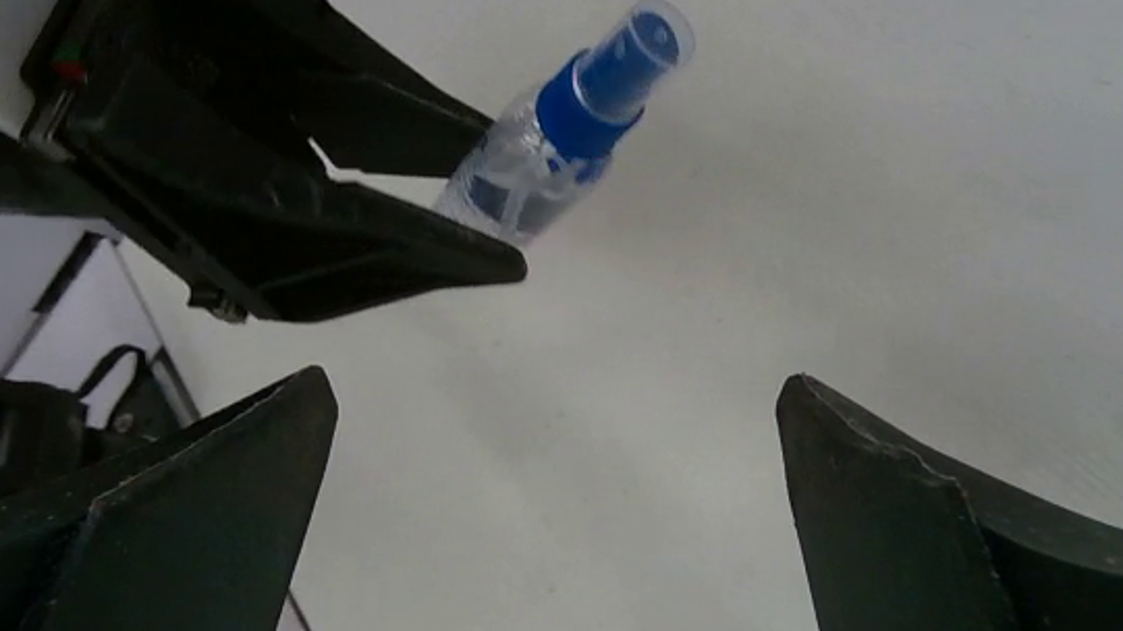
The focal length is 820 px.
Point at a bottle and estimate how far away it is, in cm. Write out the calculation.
Location: (544, 152)
Opposite edges: (535, 89), (609, 162)
Size in pixels = √((609 - 535)² + (162 - 89)²) = 104 px
Real size ≈ 2.4 cm
Distance = focal length · real size / size in pixels = 820 · 2.4 / 104 = 18.9 cm
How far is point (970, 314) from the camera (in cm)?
34.8
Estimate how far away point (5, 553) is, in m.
0.068
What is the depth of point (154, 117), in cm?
18.2
